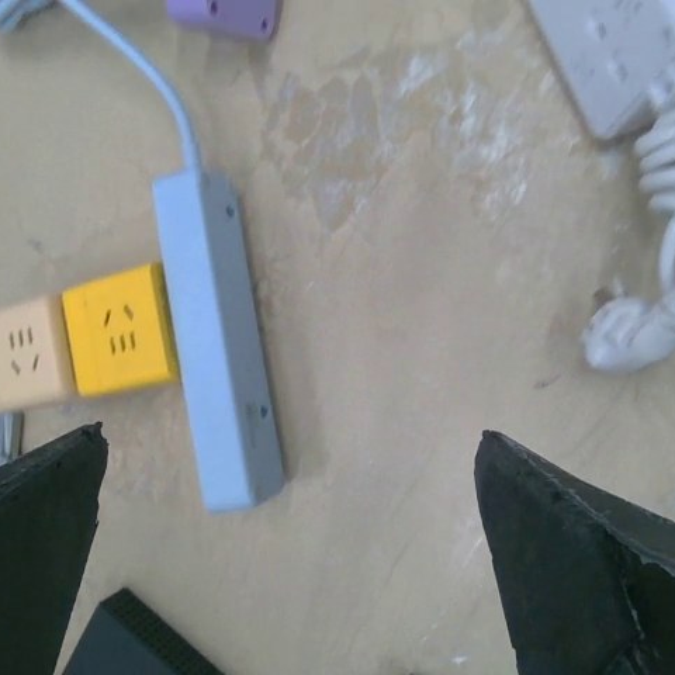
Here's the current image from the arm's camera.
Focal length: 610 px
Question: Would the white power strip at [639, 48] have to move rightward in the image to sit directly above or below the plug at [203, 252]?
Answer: no

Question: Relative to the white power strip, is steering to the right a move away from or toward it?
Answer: toward

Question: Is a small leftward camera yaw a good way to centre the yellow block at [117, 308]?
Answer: yes

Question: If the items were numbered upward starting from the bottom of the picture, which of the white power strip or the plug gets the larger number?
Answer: the white power strip

